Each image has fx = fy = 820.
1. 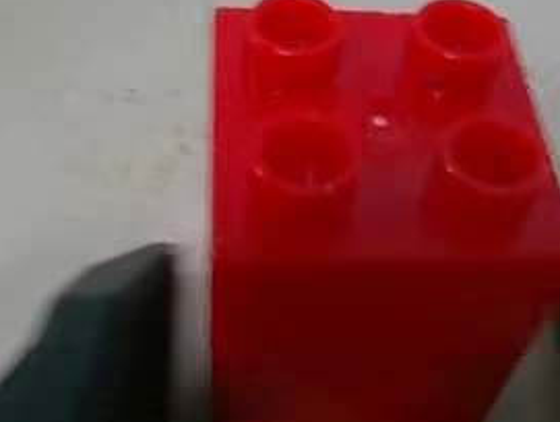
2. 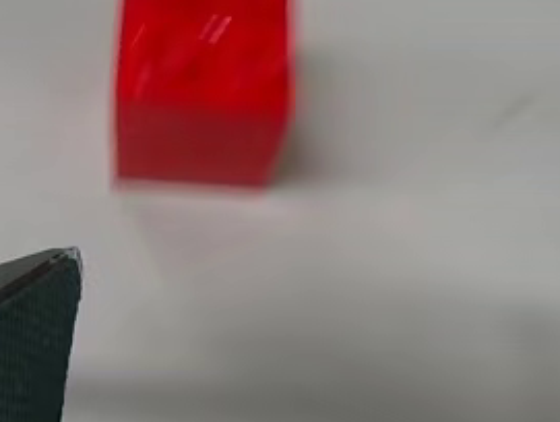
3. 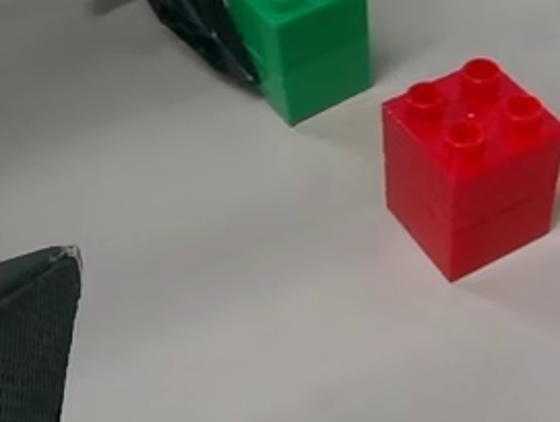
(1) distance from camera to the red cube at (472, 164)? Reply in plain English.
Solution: The distance between the lens and the red cube at (472, 164) is 17.8 cm.
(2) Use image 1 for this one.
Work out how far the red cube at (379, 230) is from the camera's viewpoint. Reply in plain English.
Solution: The z-distance from the camera to the red cube at (379, 230) is 7.2 cm.
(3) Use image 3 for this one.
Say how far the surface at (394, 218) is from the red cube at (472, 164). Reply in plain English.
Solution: Going straight from the surface at (394, 218) to the red cube at (472, 164) covers 4.2 cm.
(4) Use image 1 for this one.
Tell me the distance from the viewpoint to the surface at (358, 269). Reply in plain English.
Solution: The camera sees the surface at (358, 269) at a depth of 7.1 cm.
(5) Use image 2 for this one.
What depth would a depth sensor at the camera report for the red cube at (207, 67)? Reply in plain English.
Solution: The scene depth at the red cube at (207, 67) is 14.0 cm.
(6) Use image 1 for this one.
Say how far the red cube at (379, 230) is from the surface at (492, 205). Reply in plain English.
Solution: The 3D distance between the red cube at (379, 230) and the surface at (492, 205) comes to 1.0 cm.
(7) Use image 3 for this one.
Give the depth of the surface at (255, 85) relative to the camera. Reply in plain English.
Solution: The distance between the lens and the surface at (255, 85) is 25.7 cm.
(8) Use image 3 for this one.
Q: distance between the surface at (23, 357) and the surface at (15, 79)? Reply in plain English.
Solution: The 3D distance between the surface at (23, 357) and the surface at (15, 79) comes to 21.6 cm.
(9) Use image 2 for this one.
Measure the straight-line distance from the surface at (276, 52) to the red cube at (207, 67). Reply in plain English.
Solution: The estimated distance from the red cube at (207, 67) to the surface at (276, 52) is 1.2 cm.
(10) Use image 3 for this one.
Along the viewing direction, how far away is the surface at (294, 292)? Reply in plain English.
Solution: The range from the camera to the surface at (294, 292) is 20.3 cm.
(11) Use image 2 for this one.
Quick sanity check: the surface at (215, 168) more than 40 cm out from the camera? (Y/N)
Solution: N
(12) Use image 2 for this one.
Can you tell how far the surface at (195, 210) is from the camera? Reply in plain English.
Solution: The distance between the camera and the surface at (195, 210) comes out to 16.3 cm.
